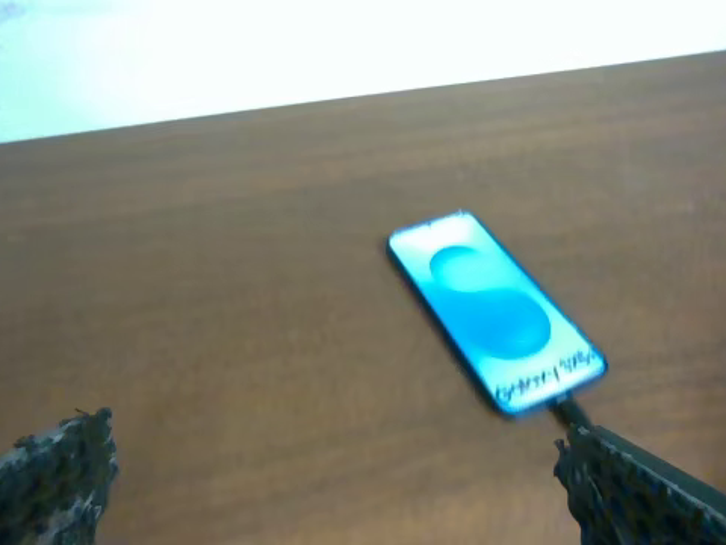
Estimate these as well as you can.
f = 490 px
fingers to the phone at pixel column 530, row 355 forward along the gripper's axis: 0.173 meters
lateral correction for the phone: right
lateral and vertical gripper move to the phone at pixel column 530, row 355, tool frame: right by 0.111 meters; down by 0.102 meters
